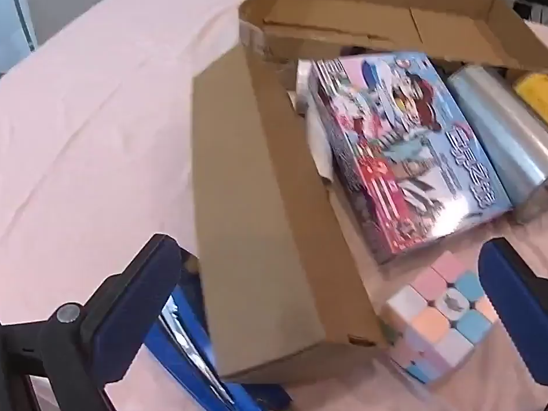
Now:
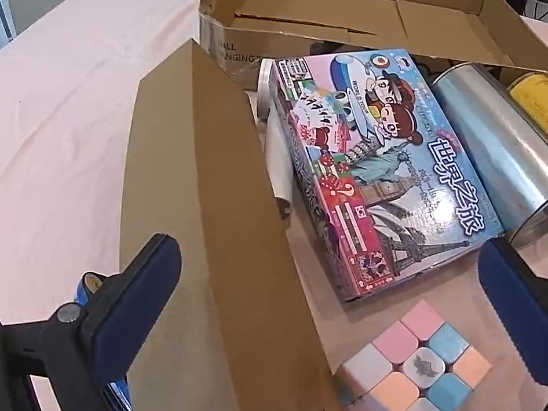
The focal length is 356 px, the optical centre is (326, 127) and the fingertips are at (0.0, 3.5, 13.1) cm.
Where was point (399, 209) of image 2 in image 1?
[424, 184]
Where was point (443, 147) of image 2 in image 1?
[458, 135]
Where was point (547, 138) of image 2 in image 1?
out of view
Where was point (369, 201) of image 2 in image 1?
[399, 177]
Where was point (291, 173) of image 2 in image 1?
[330, 157]
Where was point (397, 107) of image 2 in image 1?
[419, 101]
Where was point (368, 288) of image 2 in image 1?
[401, 248]
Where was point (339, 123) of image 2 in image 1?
[372, 114]
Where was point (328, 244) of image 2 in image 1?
[366, 215]
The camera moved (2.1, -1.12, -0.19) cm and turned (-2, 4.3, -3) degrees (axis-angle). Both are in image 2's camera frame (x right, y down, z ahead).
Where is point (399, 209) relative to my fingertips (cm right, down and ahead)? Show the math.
In image 1: (424, 184)
Lens distortion: too large to triangulate
Depth ~ 22.4 cm
Right of the camera ~ 4.7 cm
Down from the camera ~ 5.4 cm
From the fingertips = (right, down, depth) - fingertips = (4.7, 5.4, 22.4) - (0.0, 3.5, 13.1) = (4.7, 1.9, 9.3) cm
Would closing now pinch that exact spot? no
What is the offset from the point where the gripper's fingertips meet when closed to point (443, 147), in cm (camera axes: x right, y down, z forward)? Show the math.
In image 1: (458, 135)
Lens distortion: too large to triangulate
Depth ~ 26.1 cm
Right of the camera ~ 8.9 cm
Down from the camera ~ 1.6 cm
From the fingertips = (right, down, depth) - fingertips = (8.9, 1.6, 26.1) - (0.0, 3.5, 13.1) = (8.9, -1.9, 13.0) cm
Would closing now pinch that exact spot? no
